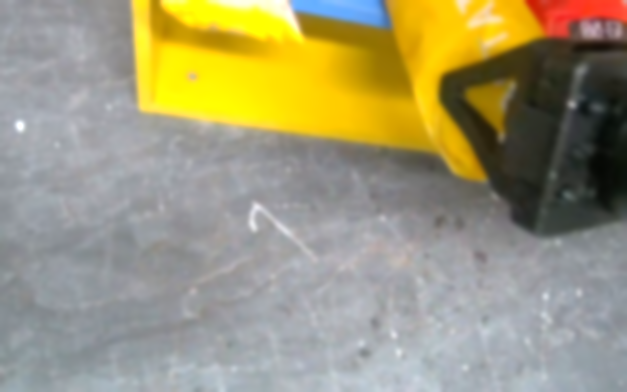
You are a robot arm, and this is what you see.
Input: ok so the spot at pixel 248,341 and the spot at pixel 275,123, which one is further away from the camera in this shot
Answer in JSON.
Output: {"estimate": "spot at pixel 275,123"}
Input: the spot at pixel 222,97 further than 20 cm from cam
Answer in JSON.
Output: {"estimate": true}
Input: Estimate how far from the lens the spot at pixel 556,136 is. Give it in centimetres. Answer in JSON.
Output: {"estimate_cm": 17.5}
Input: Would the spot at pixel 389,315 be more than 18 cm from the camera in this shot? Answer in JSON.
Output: {"estimate": true}
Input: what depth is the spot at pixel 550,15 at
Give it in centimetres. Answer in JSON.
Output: {"estimate_cm": 30.3}
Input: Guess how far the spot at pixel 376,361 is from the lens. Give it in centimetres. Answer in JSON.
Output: {"estimate_cm": 35.1}
